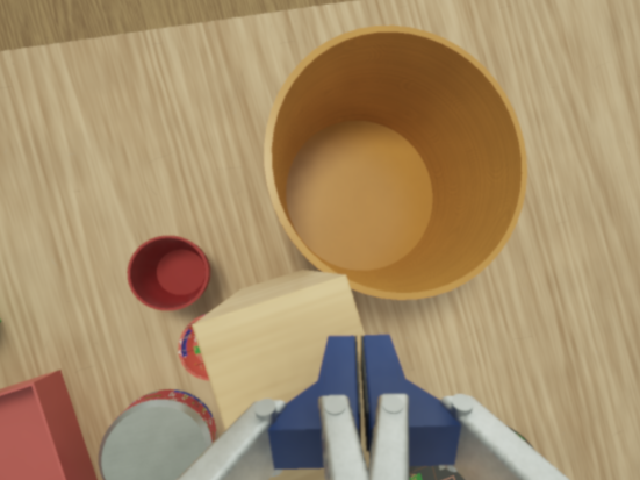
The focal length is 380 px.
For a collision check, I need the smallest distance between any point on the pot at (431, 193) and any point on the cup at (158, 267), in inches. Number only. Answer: 2.6
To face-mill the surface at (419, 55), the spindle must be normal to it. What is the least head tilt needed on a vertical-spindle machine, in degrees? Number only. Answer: 86
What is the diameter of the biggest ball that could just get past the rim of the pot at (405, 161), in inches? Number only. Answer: 6.9
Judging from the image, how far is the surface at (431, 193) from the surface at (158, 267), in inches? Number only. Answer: 10.6
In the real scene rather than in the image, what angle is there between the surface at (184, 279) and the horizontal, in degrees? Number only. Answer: 0
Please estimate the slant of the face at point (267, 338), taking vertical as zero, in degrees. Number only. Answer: 90
